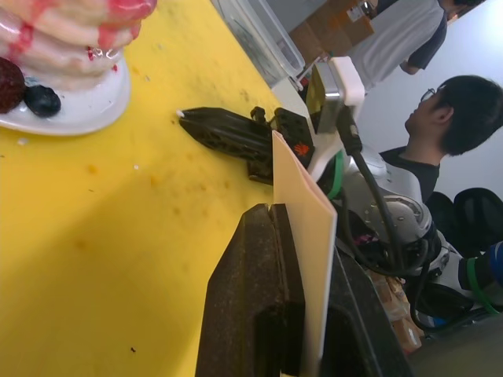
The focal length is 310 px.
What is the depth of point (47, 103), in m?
0.130
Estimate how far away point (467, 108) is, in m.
0.860
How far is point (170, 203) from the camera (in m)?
0.183
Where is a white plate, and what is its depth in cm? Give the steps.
Position in the image: (89, 110)
Edge pixels: (61, 90), (80, 134)
Size in the image = √((80 - 61)² + (134 - 90)²) = 48 px
Real size ≈ 2.2 cm
Distance from the camera = focal length · real size / size in the image = 310 · 2.2 / 48 = 14.2 cm
